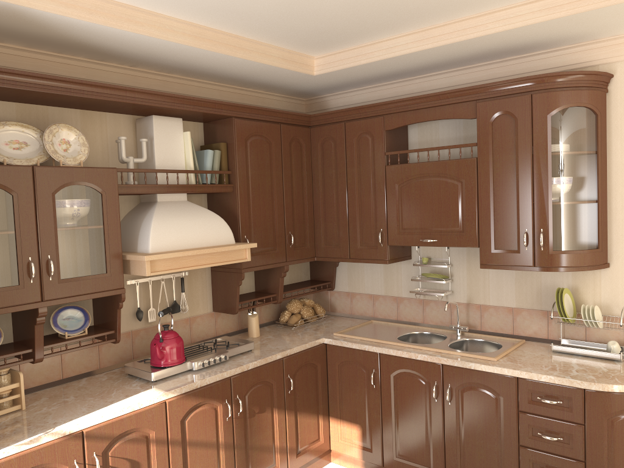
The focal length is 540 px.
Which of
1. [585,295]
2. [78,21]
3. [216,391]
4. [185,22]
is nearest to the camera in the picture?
[78,21]

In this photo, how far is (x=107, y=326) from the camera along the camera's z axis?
2805mm

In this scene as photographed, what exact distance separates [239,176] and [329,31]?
3.26 ft

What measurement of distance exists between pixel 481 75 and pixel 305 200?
1.39 meters

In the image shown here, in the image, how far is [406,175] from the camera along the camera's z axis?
10.9ft

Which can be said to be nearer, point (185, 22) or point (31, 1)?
point (31, 1)

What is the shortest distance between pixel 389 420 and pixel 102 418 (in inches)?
64.6

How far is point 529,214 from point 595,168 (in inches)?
16.0

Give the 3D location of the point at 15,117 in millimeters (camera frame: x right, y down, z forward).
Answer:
(-1422, -560, 2591)

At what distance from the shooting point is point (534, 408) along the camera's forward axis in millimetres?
2640

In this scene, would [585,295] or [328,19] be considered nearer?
[328,19]

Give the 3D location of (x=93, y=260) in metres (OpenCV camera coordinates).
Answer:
(-1.05, 0.13, 2.59)

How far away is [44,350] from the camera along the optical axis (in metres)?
2.70

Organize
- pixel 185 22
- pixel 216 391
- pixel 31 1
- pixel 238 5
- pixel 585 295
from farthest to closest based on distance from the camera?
pixel 585 295 → pixel 216 391 → pixel 185 22 → pixel 238 5 → pixel 31 1

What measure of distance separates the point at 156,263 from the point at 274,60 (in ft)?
4.39

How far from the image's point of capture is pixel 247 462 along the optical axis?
116 inches

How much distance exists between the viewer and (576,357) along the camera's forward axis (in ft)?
9.34

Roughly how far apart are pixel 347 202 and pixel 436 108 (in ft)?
2.80

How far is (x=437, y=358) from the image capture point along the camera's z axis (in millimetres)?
2953

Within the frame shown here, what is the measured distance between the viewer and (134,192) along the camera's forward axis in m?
2.80

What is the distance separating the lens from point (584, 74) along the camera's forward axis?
2729 mm

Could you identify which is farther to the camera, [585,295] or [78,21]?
[585,295]

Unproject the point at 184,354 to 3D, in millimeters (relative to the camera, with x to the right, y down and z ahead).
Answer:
(-713, 675, 3031)
